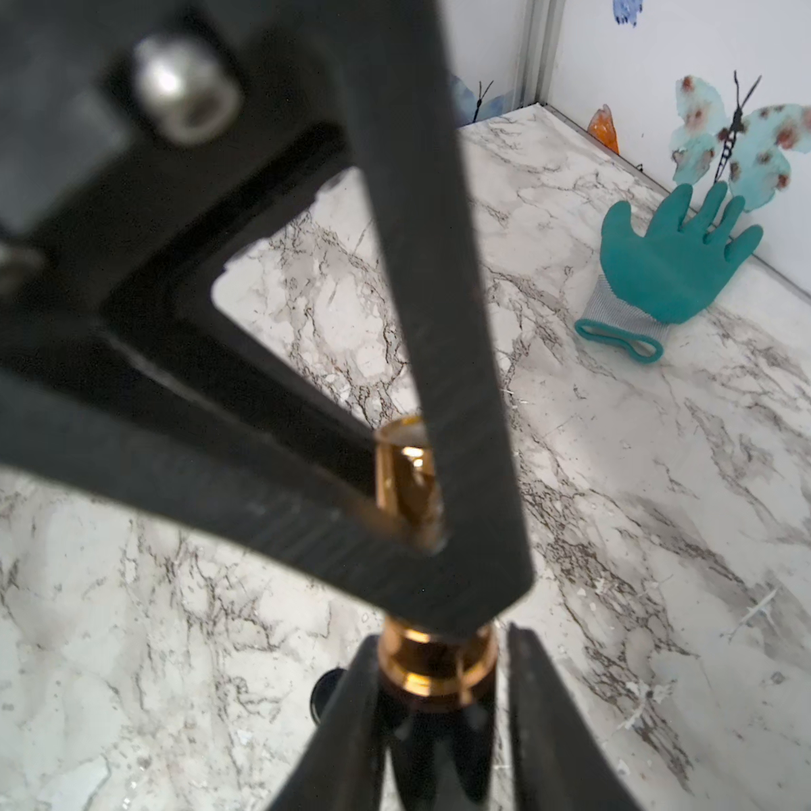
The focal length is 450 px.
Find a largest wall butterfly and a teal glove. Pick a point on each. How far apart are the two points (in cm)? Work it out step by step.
Largest wall butterfly: pixel (738, 136), depth ≈ 42.3 cm
Teal glove: pixel (670, 268), depth ≈ 38.7 cm
Gap across the image ≈ 14.9 cm
Depth gap = 42.3 - 38.7 = 3.6 cm
Distance = √(gap across the image² + depth gap²) = √(14.9² + 3.6²) = 15.3 cm
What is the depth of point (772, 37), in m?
0.374
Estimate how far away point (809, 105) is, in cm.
37.0
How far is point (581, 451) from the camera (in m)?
0.310
